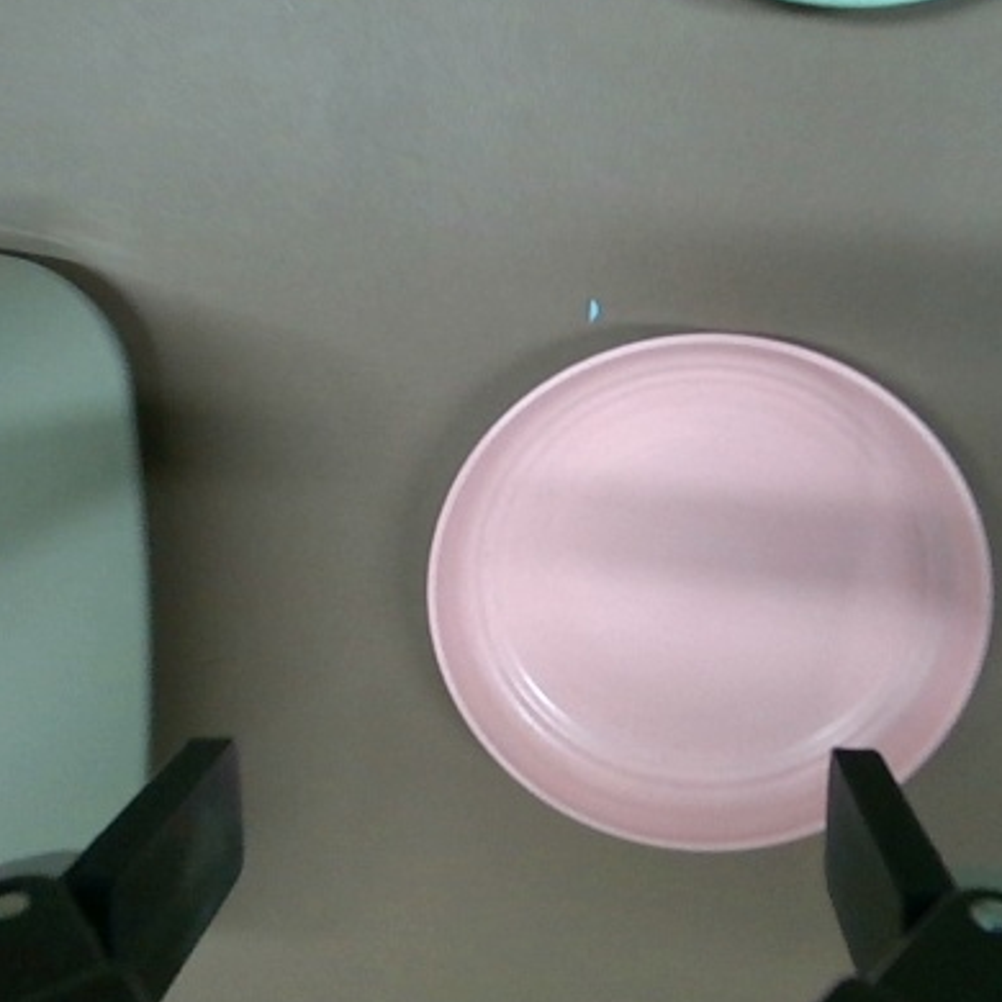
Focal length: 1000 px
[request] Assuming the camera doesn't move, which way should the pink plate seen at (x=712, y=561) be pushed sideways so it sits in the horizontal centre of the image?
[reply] left
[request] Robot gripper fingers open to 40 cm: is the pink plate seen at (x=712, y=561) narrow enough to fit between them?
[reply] yes
